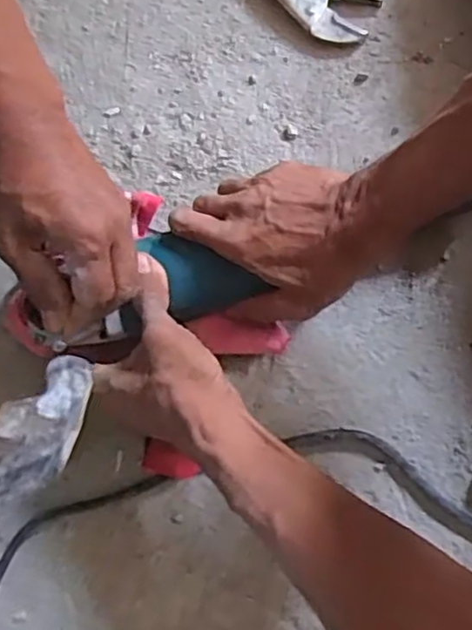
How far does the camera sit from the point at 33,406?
36.2 cm

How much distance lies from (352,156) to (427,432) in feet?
0.68

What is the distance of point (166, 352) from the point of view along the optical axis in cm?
41.5

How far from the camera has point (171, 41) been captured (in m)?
0.53

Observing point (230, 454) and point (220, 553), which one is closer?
point (230, 454)

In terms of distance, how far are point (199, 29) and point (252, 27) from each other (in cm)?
4.4

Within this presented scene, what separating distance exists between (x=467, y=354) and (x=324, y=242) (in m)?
0.16

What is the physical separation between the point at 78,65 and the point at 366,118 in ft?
0.79

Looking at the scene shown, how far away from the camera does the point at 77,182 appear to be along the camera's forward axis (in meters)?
0.38

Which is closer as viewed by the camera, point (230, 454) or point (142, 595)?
point (230, 454)

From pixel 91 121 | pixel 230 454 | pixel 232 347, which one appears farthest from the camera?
pixel 91 121

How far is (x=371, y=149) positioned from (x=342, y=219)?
0.13 metres

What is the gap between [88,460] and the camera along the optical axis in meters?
0.51

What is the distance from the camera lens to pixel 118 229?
1.273ft

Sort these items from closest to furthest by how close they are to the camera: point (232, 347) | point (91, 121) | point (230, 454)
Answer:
1. point (230, 454)
2. point (232, 347)
3. point (91, 121)

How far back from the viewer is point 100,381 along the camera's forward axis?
1.451 feet

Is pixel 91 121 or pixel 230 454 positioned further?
pixel 91 121

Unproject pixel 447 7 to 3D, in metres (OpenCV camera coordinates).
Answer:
(0.172, -0.249, 0.498)

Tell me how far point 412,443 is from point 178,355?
183 mm

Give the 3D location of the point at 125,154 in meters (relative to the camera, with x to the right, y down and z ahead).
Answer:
(-0.087, -0.128, 0.530)

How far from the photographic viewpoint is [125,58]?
0.54 meters

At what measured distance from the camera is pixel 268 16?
517 millimetres

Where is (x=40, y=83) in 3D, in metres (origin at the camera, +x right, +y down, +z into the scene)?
(-0.109, -0.129, 0.369)
